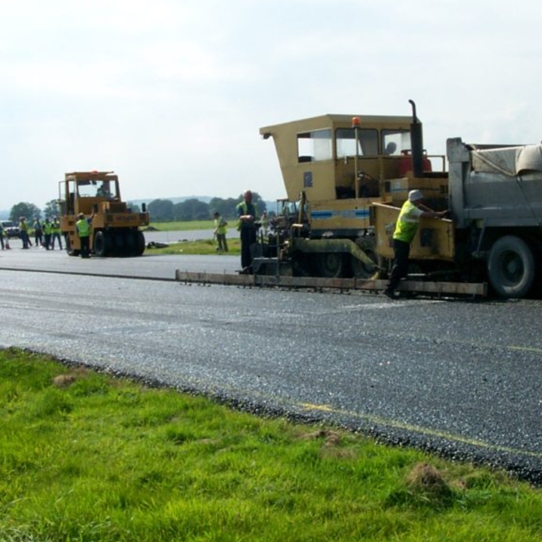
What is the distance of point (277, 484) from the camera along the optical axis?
5.14m

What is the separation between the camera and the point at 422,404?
7156mm

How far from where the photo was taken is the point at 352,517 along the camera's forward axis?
4.56m

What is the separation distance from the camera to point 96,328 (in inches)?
494

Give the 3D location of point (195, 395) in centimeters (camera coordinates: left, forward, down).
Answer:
(63, 792, 104)

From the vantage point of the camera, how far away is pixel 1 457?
582 centimetres

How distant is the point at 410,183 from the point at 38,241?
142 ft

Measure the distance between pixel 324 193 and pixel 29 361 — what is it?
8.69m

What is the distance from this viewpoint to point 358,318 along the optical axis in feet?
40.7

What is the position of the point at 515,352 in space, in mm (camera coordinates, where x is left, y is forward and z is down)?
(-2390, 9267, 794)

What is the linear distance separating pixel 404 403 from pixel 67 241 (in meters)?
29.1

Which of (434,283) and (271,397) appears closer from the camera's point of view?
(271,397)

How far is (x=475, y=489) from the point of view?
508 centimetres

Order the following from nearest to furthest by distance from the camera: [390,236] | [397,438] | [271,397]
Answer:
1. [397,438]
2. [271,397]
3. [390,236]

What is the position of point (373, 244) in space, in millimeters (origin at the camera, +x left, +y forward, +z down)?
(-1757, 16231, -448)

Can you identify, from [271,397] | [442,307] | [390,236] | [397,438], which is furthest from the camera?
[390,236]

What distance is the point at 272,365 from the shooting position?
30.0ft

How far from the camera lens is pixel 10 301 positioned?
56.4ft

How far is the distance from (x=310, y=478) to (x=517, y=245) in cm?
944

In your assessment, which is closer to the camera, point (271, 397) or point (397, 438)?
point (397, 438)

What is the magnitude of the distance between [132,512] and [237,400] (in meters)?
2.98

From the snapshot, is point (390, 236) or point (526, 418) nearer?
point (526, 418)

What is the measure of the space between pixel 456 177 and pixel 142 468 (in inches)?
395
